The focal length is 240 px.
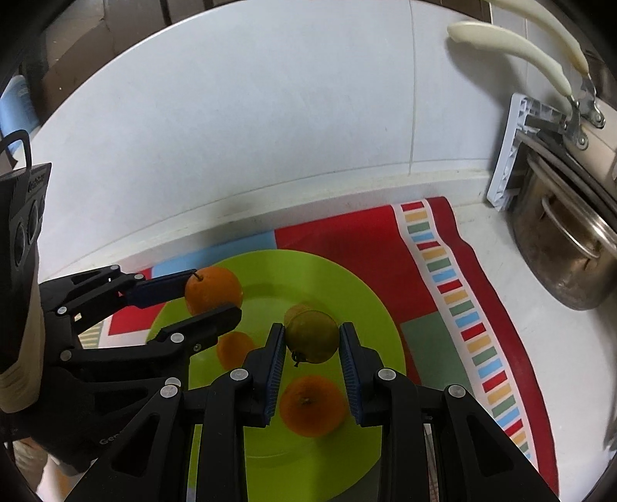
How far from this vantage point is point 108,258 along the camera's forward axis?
22.5 centimetres

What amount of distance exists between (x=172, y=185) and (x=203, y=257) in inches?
3.31

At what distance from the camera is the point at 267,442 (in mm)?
130

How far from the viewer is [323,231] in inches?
9.23

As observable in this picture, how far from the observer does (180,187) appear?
0.199 metres

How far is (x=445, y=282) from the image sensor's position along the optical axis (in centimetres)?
19.6

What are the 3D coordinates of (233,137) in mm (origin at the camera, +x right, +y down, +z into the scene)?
(-68, -111, 176)

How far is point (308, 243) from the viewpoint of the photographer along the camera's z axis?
230mm

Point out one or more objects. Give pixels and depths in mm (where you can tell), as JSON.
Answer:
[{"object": "white worktop", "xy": [548, 328]}, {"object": "larger orange fruit", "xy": [312, 405], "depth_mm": 118}, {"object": "green-yellow fruit", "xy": [311, 337], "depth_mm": 105}, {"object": "red patterned mat", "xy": [347, 236], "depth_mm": 231}]

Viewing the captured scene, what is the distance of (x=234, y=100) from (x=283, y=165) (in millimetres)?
78

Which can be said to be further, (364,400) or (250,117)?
(250,117)

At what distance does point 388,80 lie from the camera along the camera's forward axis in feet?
0.506

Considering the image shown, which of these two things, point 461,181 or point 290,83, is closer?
point 290,83

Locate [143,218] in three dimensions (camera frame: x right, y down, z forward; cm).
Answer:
(-18.7, -5.2, 21.1)

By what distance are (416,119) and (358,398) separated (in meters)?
0.238

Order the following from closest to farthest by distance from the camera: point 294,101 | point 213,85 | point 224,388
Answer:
point 224,388
point 213,85
point 294,101

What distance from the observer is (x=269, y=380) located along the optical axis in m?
0.075

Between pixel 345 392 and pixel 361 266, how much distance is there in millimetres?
112
